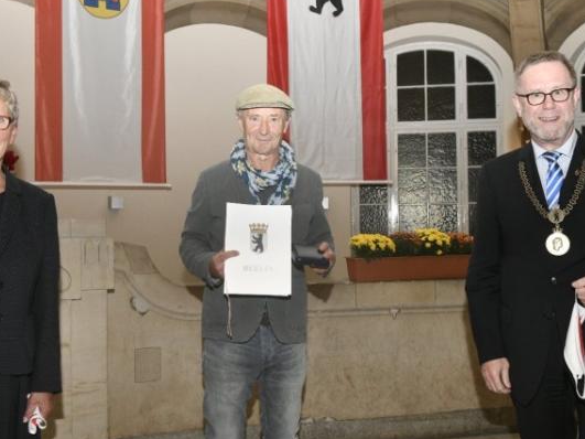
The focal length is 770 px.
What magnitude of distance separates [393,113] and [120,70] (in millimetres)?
4988

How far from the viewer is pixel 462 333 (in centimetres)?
497

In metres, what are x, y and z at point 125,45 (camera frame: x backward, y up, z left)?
(-6.28, 1.43, 1.38)

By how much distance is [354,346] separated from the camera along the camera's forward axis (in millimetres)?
4799

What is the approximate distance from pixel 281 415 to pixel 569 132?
4.66 ft

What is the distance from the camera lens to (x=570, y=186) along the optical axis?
2.16 metres

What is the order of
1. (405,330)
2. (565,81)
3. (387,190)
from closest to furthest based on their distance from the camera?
(565,81) < (405,330) < (387,190)

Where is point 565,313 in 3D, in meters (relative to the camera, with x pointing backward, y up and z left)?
(-2.09, -0.25, -0.73)

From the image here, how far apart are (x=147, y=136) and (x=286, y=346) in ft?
12.6

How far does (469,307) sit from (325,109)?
14.6ft

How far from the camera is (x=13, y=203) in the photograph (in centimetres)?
214

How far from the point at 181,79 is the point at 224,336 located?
7.35 meters

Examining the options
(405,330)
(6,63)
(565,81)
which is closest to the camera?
(565,81)

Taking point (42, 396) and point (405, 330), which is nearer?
point (42, 396)

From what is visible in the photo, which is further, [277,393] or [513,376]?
[277,393]

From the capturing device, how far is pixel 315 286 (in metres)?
4.70

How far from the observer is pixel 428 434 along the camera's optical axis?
4917mm

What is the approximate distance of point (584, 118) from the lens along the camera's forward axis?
961 centimetres

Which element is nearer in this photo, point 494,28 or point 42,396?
point 42,396

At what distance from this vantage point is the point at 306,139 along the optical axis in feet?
21.5

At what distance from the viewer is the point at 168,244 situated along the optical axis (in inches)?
379

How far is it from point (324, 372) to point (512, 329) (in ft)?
8.87

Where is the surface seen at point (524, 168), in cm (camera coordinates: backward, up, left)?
(-226, 15, -68)
